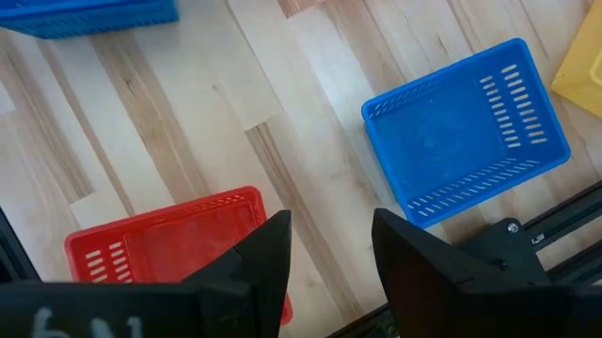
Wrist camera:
Gripper needs to face the red basket @ 165,248. What's the shift across and up/down, in cm?
Just 14.6 cm left and 11.8 cm down.

